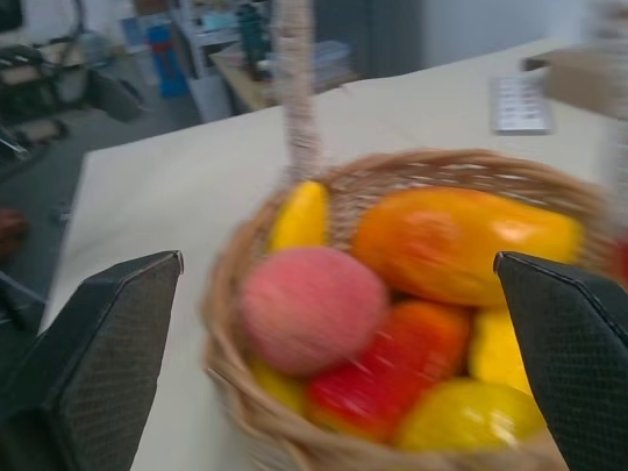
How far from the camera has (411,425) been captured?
184 millimetres

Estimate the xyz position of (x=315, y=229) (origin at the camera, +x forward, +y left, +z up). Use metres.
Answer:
(0.250, -0.001, 0.003)

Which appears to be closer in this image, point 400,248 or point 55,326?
point 55,326

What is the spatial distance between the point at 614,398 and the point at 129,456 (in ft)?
0.236

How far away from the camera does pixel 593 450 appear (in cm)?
6.8

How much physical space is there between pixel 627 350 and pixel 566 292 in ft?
0.046

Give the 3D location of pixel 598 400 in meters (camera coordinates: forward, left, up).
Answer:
(0.067, -0.042, -0.024)

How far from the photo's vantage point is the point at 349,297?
19.8cm

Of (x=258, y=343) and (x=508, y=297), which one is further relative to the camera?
(x=258, y=343)

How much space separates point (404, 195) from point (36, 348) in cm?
21.2

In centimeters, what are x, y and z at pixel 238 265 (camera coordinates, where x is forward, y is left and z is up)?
(22.7, 3.7, -1.5)

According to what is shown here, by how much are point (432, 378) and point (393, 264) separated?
0.064 metres

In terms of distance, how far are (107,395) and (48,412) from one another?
1.2 cm

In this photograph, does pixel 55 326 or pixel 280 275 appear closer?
pixel 55 326

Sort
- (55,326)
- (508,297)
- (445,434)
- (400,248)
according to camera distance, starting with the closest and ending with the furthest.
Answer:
(55,326)
(508,297)
(445,434)
(400,248)

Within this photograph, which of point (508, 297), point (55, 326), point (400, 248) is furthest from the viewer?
point (400, 248)

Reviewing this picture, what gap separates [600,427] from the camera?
66mm

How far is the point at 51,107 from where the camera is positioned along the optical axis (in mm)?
285

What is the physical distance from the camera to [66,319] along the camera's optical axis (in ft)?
0.216

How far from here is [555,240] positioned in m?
0.212

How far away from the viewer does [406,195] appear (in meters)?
0.250

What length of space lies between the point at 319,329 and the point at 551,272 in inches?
4.76

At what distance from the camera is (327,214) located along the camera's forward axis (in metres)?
0.263
